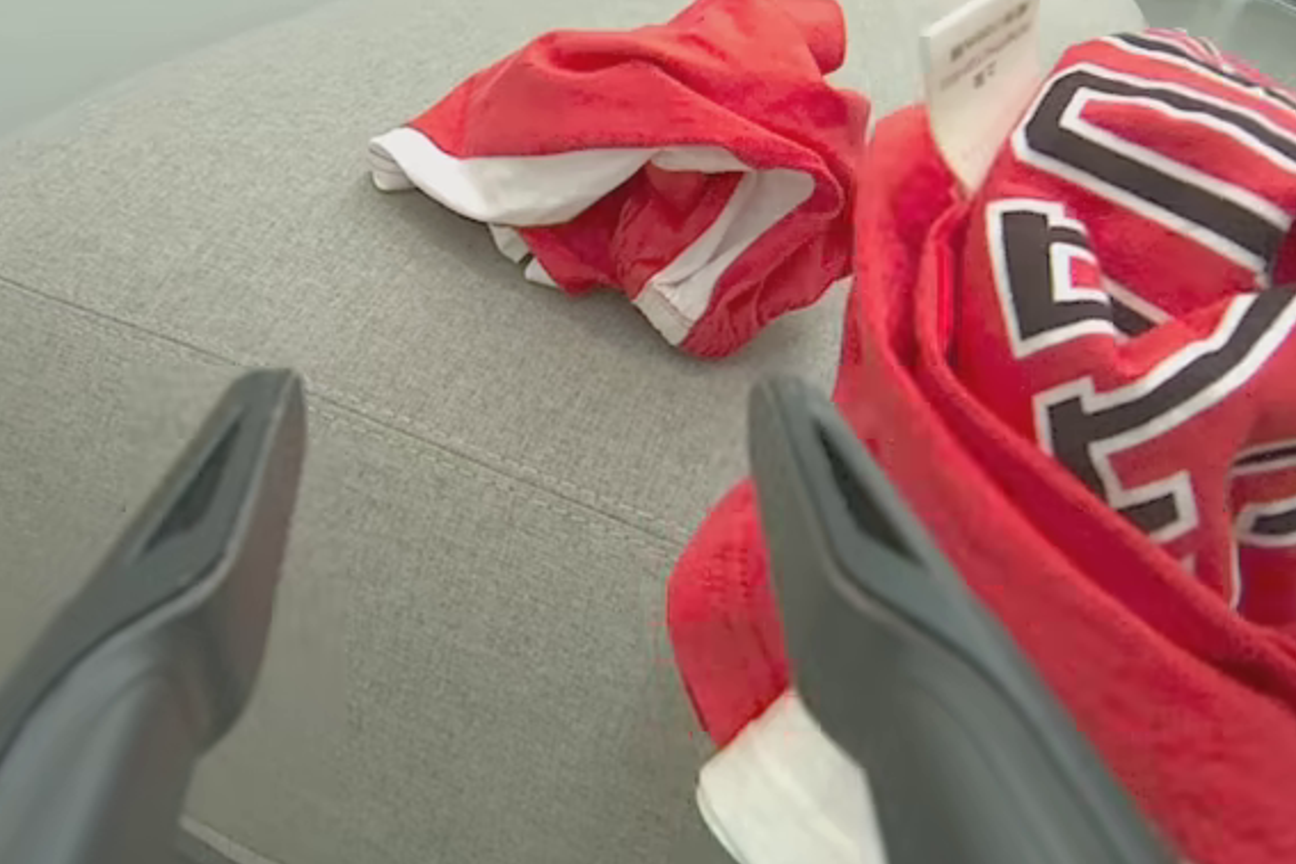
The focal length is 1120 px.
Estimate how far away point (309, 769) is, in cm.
40.6
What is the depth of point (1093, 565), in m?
0.164
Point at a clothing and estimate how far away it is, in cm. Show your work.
Location: (638, 147)
Edges: (588, 34), (680, 345)
Apparent span = √((680 - 588)² + (345 - 34)²) = 324 px
Physical span ≈ 10.4 cm
Depth = focal length · physical span / apparent span = 1120 · 10.4 / 324 = 36.0 cm
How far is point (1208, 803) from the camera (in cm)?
16.4
